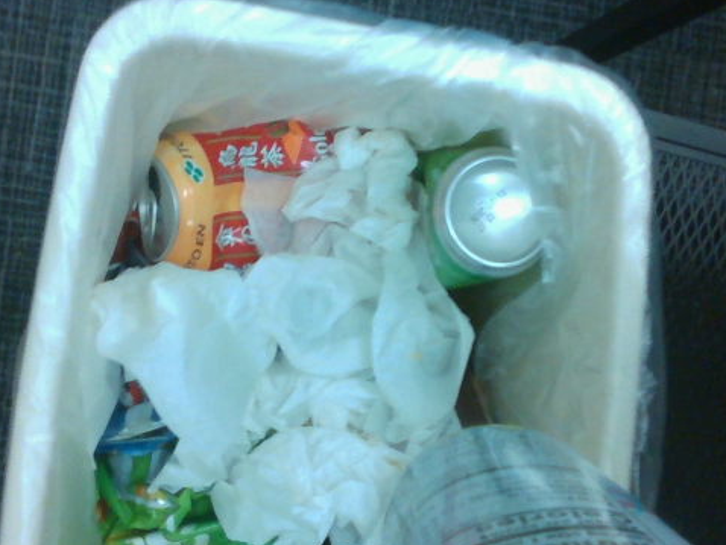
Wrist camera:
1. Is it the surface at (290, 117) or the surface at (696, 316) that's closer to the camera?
the surface at (290, 117)
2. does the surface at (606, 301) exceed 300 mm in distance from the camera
yep
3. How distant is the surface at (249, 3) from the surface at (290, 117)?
around 87 mm
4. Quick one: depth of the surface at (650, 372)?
around 369 mm
